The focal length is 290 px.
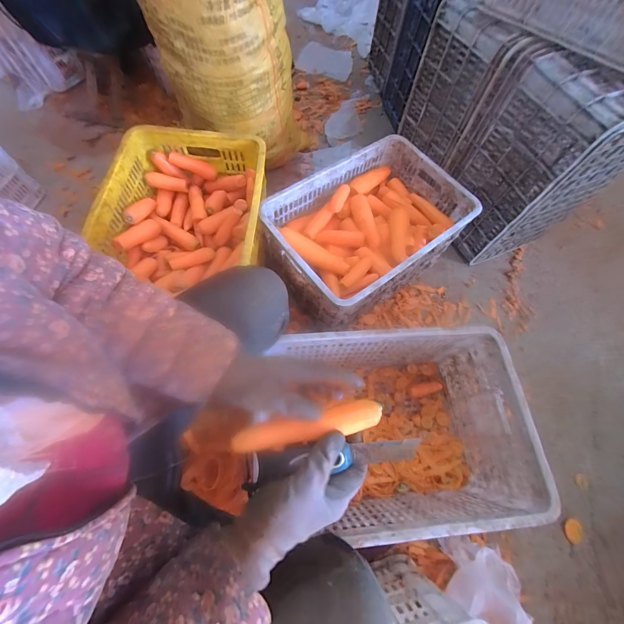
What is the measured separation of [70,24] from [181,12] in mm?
640

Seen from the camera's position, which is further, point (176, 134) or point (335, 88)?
point (335, 88)

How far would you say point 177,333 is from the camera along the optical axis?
0.947ft

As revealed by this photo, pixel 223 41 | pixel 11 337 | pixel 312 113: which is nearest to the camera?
pixel 11 337

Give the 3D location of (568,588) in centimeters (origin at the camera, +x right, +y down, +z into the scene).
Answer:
(64.1, 69.2, 72.4)

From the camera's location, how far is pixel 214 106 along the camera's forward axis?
873 mm

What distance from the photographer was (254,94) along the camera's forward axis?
847mm

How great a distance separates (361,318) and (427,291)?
26.9 centimetres

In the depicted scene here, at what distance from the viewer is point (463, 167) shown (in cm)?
92.4

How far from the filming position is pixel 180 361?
0.276m

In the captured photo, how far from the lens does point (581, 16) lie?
62.1 cm

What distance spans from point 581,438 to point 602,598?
0.375 meters

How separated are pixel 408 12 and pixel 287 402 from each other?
150.5 centimetres

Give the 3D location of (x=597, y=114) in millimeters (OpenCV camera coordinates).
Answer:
(593, -410, 602)

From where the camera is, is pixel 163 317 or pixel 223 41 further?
pixel 223 41

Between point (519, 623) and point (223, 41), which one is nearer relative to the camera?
point (519, 623)

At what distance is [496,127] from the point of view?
78.8cm

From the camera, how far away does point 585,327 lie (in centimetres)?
102.6

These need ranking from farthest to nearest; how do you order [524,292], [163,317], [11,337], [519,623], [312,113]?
[312,113], [524,292], [519,623], [163,317], [11,337]

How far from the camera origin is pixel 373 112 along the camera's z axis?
4.567 feet

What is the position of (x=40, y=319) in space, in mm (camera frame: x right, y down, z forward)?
(-189, 5, 202)

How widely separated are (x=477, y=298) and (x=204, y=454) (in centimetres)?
104.6

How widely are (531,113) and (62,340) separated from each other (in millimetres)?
1006
